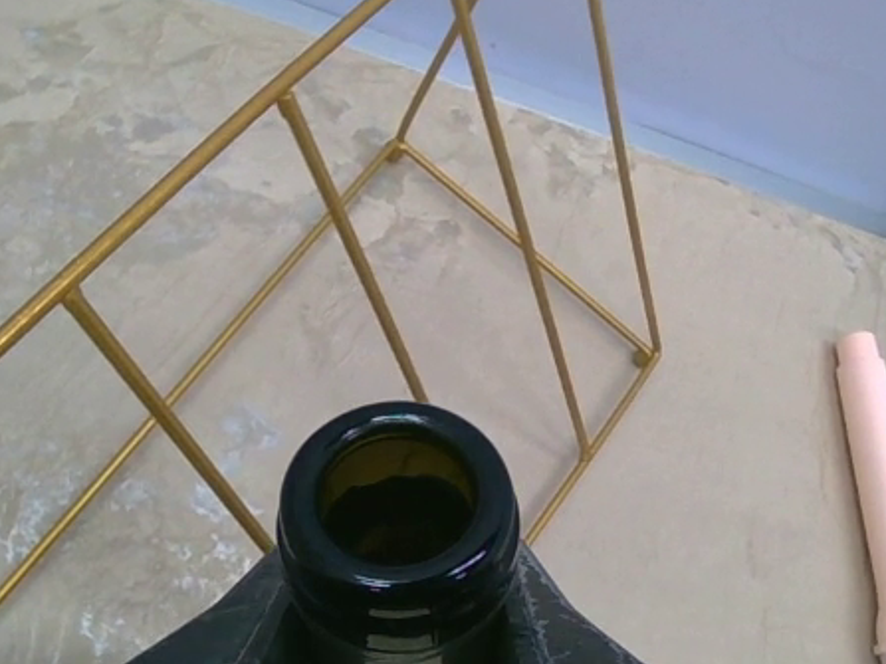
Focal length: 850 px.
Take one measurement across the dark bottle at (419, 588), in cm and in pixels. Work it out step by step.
Physical size ≈ 2.5 cm
Edge pixels: (292, 588), (508, 588)
Size in the image = 508 − 292 = 216 px
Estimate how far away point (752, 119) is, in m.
0.592
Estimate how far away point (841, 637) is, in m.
0.512
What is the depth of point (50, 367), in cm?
39.1
